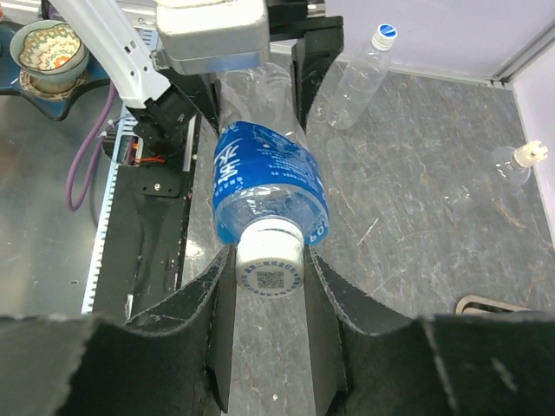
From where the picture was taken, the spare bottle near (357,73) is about 22 inches away.
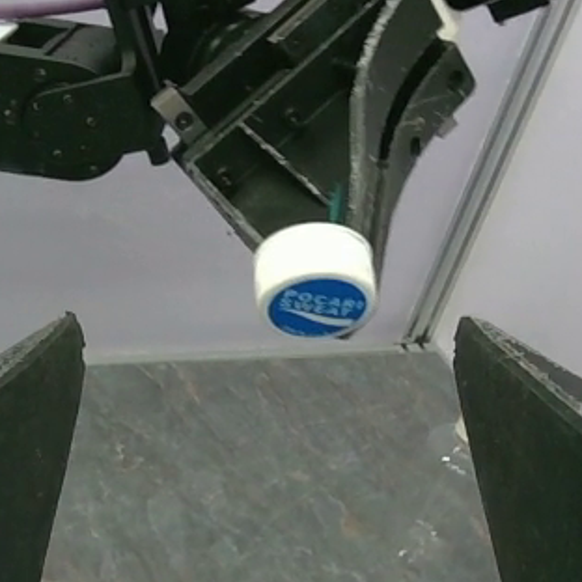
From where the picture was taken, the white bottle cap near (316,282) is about 7 inches away.
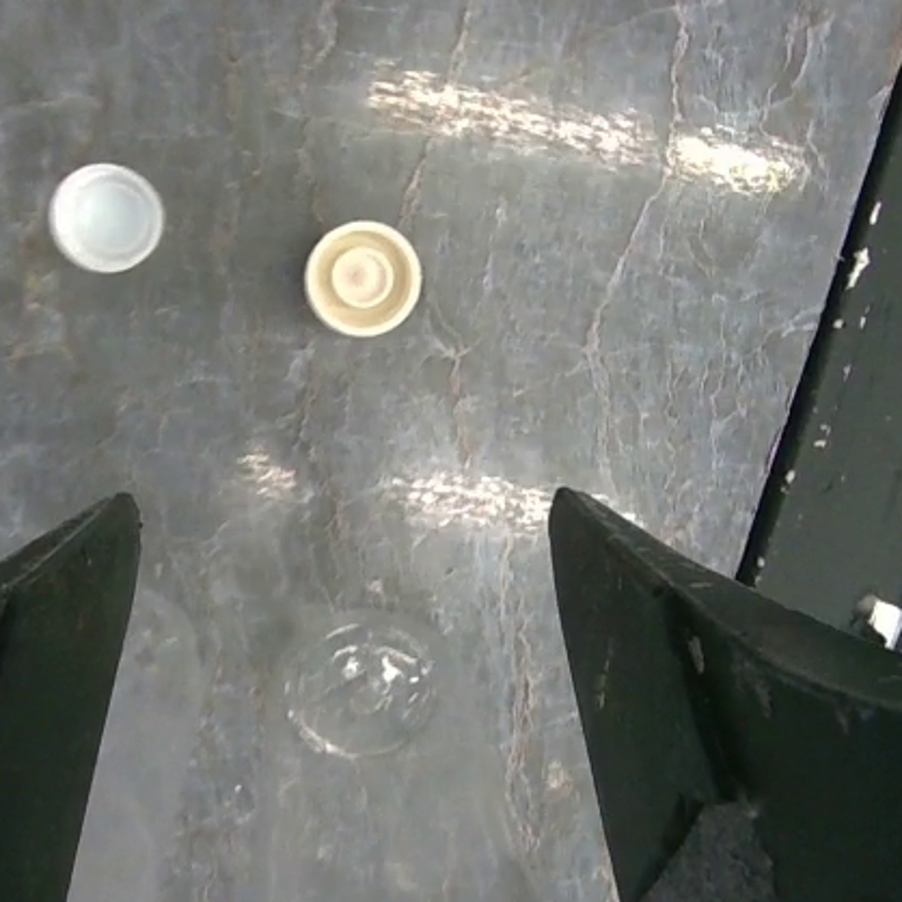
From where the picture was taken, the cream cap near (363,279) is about 10 inches away.
